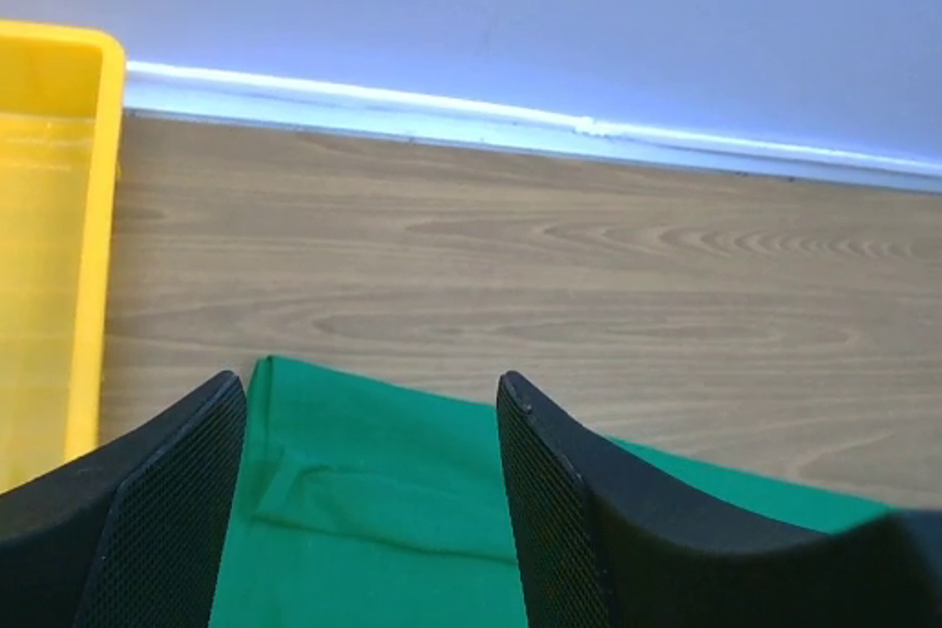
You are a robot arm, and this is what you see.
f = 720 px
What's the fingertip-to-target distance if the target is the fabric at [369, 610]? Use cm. I'd put it at 24.0 centimetres.
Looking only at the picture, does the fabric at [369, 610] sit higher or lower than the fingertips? In the picture, the fabric at [369, 610] appears lower than the fingertips.
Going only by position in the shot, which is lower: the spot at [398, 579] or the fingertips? In the shot, the spot at [398, 579] appears lower than the fingertips.
